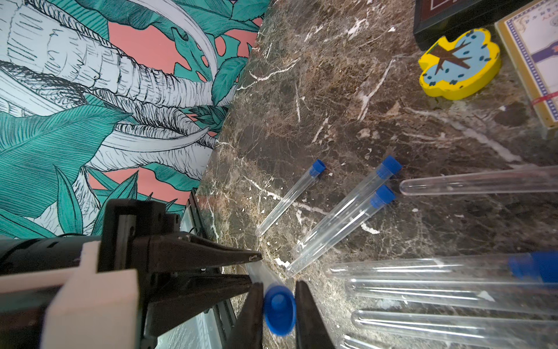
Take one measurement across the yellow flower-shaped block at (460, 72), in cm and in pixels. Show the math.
Actual size ~ 4.8 cm
Edge pixels: (453, 41), (467, 96)
Size in the image = sqrt((467 - 453)**2 + (96 - 41)**2) = 57 px
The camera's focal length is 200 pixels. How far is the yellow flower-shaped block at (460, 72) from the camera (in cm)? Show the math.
Depth = focal length * actual size / size in the image = 200 * 4.8 / 57 = 16.8 cm
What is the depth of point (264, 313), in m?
0.083
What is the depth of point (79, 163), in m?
0.528
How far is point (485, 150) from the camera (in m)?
0.147
